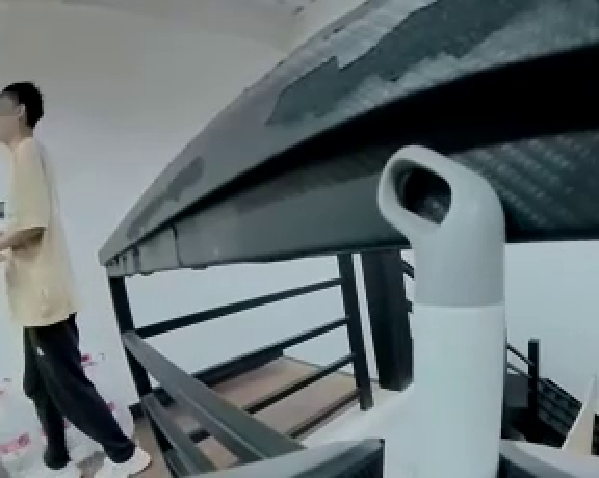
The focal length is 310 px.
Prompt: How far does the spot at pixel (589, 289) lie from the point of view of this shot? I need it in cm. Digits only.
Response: 324.2

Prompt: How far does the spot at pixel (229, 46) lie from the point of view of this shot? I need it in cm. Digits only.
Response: 247.2

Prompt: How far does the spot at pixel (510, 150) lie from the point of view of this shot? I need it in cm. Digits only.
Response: 6.2

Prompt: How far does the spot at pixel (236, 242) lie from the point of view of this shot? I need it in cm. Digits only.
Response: 17.3

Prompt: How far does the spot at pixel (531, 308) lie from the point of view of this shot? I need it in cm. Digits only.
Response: 395.3

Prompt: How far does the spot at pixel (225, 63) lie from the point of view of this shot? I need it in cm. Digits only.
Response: 246.3

